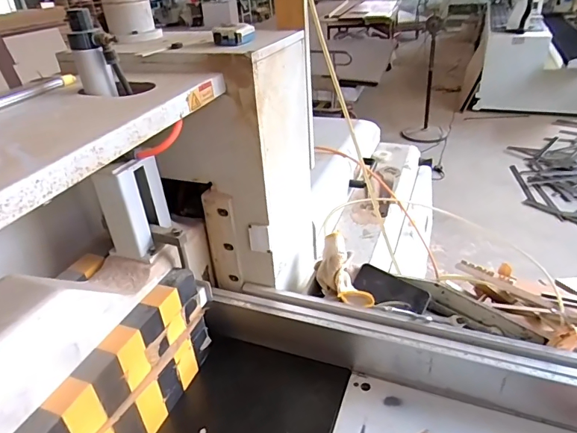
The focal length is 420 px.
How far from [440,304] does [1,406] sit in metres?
0.775

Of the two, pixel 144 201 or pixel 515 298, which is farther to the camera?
pixel 515 298

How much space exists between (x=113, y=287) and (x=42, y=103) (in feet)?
1.003

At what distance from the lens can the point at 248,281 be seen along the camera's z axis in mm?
888

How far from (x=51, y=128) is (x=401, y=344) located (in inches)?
24.37

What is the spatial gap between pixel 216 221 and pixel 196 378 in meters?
0.305

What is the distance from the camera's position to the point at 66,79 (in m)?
0.684

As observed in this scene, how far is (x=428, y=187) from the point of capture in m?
1.894

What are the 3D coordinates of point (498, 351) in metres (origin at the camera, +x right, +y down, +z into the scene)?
(0.350, 0.225, 0.698)

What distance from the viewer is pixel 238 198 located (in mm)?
795

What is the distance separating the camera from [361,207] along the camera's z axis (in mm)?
1383

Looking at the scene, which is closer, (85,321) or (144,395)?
(85,321)

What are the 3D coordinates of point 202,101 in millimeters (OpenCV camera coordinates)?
(-130, -175, 636)

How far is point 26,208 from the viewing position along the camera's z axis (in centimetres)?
38.9

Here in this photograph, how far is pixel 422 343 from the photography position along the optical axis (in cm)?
72.5

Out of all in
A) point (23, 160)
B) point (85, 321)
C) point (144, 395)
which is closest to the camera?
point (23, 160)

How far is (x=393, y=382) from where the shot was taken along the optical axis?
77.8 cm

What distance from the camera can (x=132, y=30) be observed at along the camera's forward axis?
2.848ft

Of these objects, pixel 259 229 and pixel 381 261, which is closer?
pixel 259 229

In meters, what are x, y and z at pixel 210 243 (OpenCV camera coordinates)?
(-0.162, 0.055, 0.868)

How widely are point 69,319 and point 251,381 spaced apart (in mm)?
358

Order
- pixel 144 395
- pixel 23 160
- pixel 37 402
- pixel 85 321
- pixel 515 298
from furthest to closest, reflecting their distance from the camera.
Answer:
pixel 515 298 > pixel 144 395 > pixel 85 321 > pixel 37 402 > pixel 23 160

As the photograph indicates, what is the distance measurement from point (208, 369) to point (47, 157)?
0.539 m
